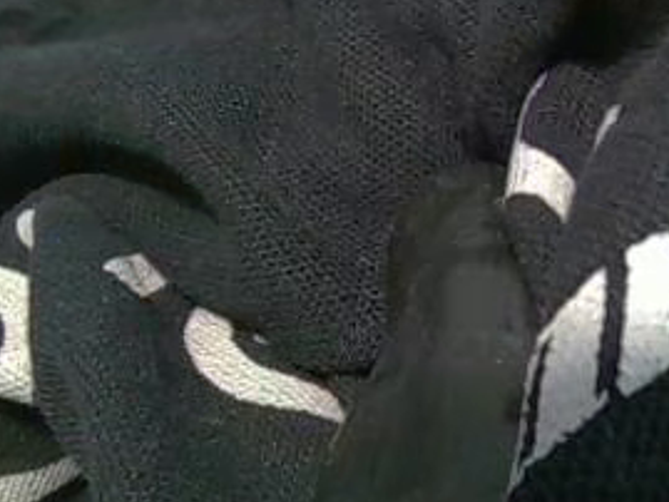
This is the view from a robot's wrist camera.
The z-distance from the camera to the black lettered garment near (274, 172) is 107 mm.
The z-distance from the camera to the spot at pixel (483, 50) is 89 mm.
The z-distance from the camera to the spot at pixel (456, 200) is 89 mm.
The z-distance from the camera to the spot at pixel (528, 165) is 81 mm.
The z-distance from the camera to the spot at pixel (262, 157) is 108 mm.
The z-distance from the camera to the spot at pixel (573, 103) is 79 mm.
